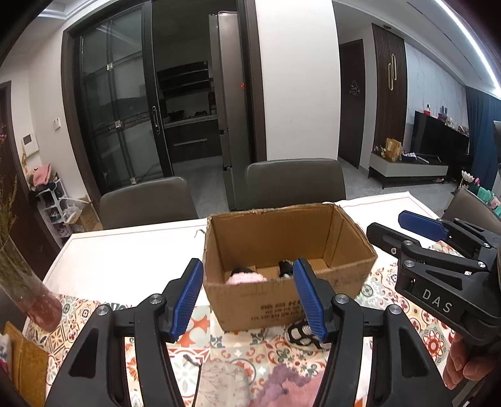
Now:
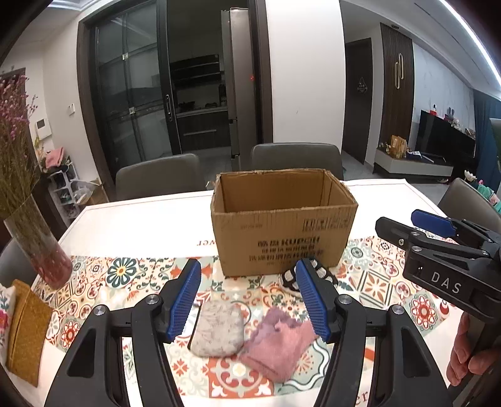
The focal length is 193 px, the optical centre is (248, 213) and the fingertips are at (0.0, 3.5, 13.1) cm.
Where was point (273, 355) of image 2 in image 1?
out of view
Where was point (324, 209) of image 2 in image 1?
[341, 269]
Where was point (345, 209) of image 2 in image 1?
[364, 265]
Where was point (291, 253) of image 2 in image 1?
[299, 309]
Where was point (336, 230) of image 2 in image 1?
[351, 283]
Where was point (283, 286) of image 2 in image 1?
[289, 341]
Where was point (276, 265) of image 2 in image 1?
[282, 320]
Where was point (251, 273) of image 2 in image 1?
[253, 327]
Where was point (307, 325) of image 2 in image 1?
[315, 380]
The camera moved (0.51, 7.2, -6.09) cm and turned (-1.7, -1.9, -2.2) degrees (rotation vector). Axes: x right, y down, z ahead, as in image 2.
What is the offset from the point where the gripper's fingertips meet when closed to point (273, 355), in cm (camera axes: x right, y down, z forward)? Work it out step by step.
Match in image 1: out of view, so can't triangulate
Depth ≈ 20.8 cm
Right of the camera ≈ 3.5 cm
Down from the camera ≈ 19.3 cm
Offset = (right, down, depth) − fingertips = (3.5, 19.3, 20.8) − (0.0, 3.5, 13.1) = (3.5, 15.8, 7.7) cm
Between the fingers? no
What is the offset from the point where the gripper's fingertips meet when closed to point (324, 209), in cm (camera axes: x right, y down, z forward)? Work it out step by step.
Match in image 1: (341, 269)
Lens distortion: too large to triangulate
Depth ≈ 26.5 cm
Right of the camera ≈ 11.1 cm
Down from the camera ≈ -0.5 cm
Offset = (right, down, depth) − fingertips = (11.1, -0.5, 26.5) − (0.0, 3.5, 13.1) = (11.1, -4.0, 13.4) cm
Between the fingers? no
